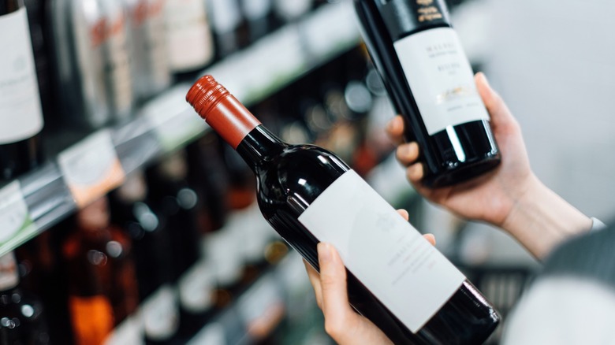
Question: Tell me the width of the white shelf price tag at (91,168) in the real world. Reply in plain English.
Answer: 71 millimetres wide.

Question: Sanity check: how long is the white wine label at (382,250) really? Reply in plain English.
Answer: Estimated 126 millimetres.

